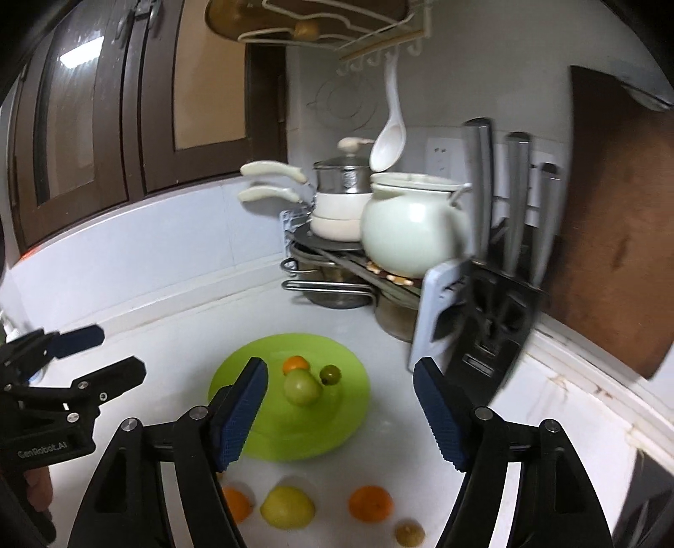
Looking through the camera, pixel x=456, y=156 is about 15.3 inches away.
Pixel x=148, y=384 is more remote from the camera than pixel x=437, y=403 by 9.2 inches.
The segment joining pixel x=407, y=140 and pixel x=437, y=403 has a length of 20.6 inches.
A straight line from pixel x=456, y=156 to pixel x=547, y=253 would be 12.5 inches long.
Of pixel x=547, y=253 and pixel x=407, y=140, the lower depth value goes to pixel x=547, y=253.
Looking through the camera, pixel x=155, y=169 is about 16.1 inches away.
